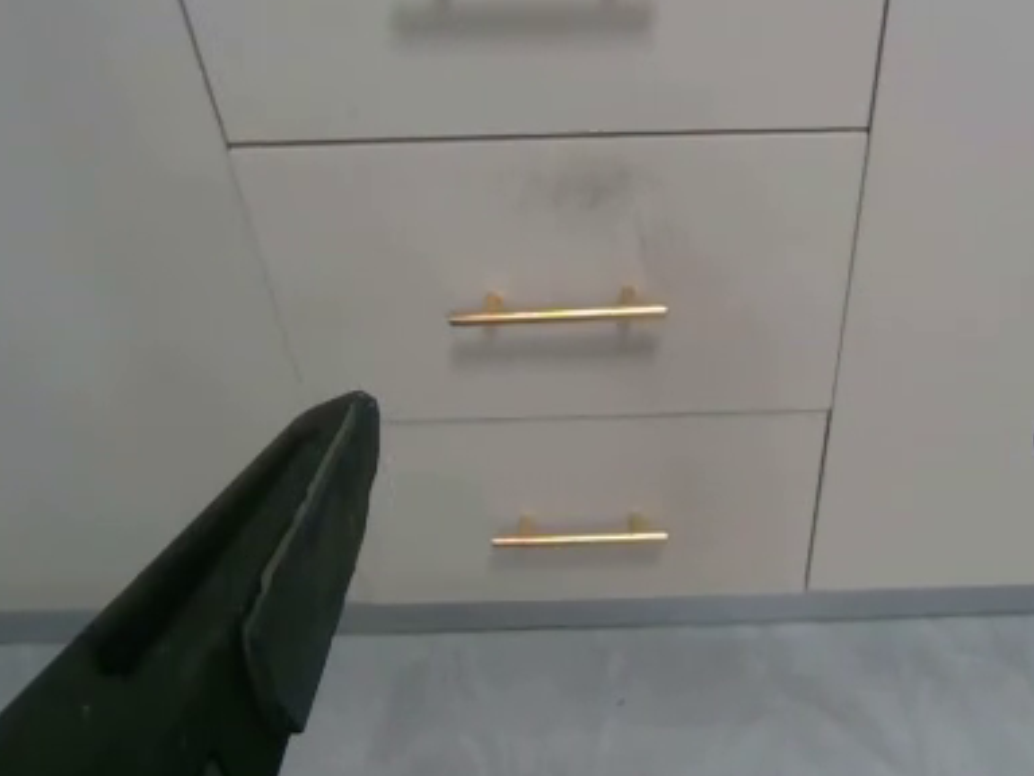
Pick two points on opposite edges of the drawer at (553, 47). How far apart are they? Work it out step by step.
Actual size ≈ 39.0 cm
Edge pixels: (200, 47), (876, 47)
Apparent size = 876 − 200 = 676 px
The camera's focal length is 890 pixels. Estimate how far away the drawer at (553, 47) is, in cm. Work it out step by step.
Depth = focal length × actual size ÷ apparent size = 890 × 39.0 ÷ 676 = 51.3 cm
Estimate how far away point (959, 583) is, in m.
0.838
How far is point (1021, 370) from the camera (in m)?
0.676
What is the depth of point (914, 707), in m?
0.855
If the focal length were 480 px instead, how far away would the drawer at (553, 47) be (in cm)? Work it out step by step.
Depth = focal length × actual size ÷ apparent size = 480 × 39.0 ÷ 676 = 27.7 cm
